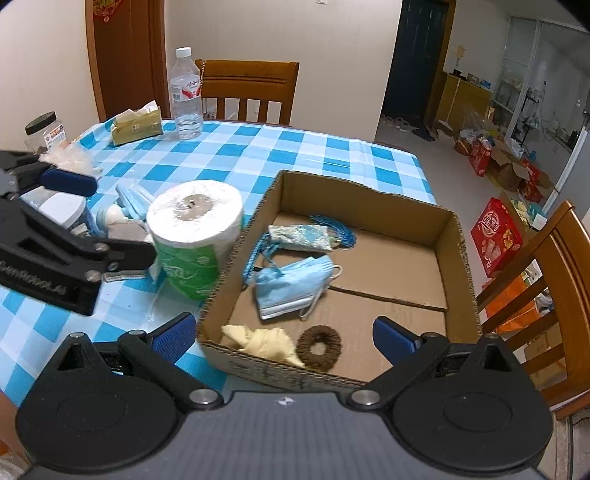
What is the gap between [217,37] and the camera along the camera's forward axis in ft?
5.048

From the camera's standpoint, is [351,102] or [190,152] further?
[351,102]

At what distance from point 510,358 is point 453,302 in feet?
0.776

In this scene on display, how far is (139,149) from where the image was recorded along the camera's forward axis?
542 mm

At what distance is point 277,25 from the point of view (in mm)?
1442

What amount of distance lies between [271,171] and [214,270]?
28.0 cm

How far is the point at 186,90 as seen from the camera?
1.571 ft

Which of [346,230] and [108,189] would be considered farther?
[108,189]

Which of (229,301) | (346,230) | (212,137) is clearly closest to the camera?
(229,301)

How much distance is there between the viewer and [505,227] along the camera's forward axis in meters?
1.213

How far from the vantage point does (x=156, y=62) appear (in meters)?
1.620

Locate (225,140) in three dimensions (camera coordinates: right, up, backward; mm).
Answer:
(-135, 255, -572)

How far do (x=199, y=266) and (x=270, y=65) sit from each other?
0.845m

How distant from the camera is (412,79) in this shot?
9.301 feet

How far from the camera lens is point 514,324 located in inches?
39.72

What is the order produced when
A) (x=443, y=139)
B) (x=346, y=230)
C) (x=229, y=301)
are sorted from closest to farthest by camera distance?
(x=229, y=301)
(x=346, y=230)
(x=443, y=139)

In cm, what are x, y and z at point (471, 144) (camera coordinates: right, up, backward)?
(218.8, 129.3, -252.4)

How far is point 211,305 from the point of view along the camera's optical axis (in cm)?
21.8

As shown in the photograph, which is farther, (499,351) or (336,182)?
(336,182)

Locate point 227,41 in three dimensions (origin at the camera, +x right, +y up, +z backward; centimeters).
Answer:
(-43.6, 157.4, -155.9)

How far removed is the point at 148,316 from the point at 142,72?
227.5 cm

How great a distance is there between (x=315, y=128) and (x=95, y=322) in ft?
6.896

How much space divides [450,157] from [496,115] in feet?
4.342
